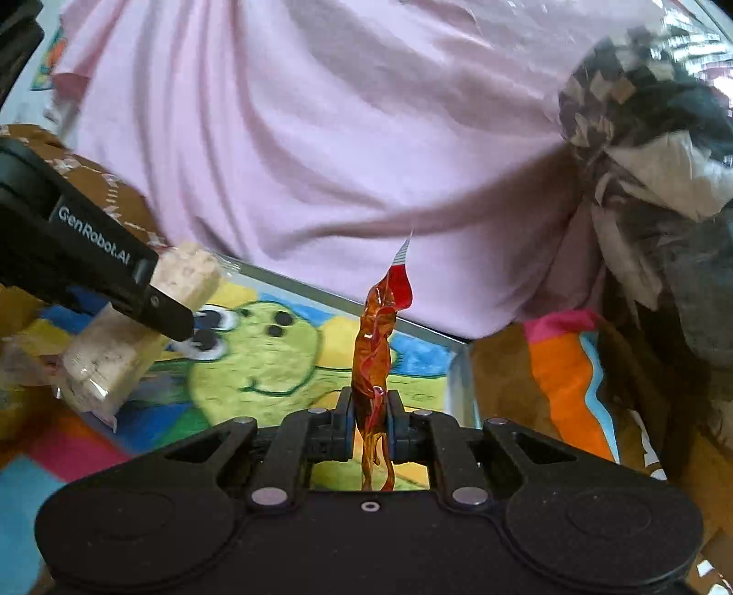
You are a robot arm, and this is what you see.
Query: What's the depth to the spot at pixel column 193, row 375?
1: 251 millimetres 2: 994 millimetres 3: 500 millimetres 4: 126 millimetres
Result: 1: 251 millimetres
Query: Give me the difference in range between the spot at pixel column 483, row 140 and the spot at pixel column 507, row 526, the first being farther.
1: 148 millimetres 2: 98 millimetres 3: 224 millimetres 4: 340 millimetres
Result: 4: 340 millimetres
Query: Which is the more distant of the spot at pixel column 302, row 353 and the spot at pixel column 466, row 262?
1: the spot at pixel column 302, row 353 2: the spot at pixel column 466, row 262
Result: 2: the spot at pixel column 466, row 262
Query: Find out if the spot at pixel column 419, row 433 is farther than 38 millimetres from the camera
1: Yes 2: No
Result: 1: Yes
